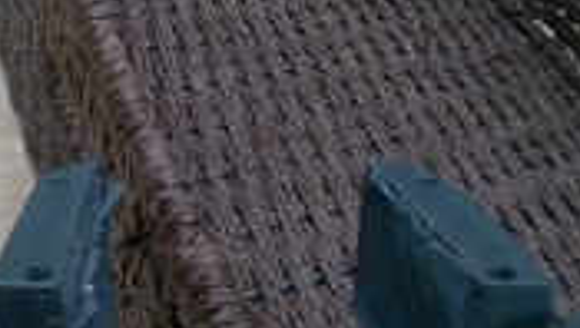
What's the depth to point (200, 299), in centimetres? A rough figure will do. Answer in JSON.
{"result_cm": 9}
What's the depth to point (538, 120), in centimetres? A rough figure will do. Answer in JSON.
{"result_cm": 33}
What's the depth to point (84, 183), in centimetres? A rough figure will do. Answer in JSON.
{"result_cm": 9}
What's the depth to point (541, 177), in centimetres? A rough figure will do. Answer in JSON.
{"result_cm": 30}
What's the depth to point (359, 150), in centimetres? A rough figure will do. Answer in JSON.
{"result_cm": 29}
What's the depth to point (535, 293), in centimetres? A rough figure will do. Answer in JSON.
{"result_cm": 8}
